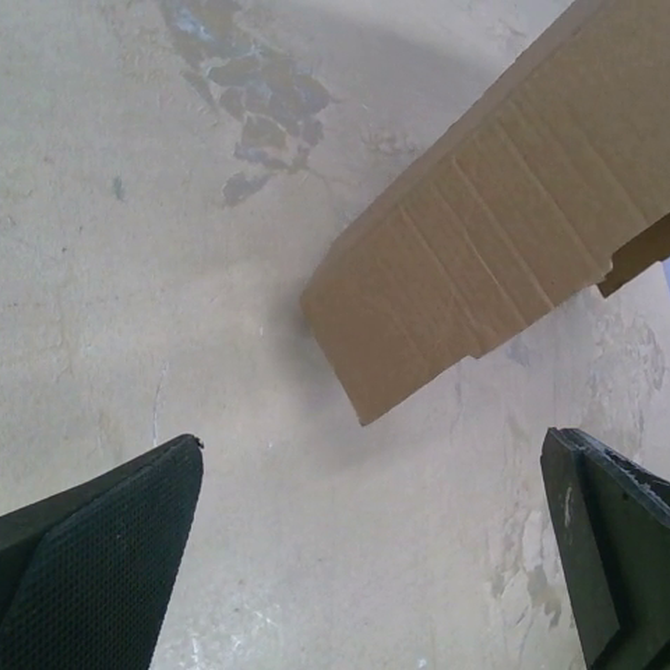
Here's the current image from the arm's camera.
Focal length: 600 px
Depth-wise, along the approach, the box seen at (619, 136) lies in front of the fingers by 8.0 centimetres.
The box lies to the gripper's right.
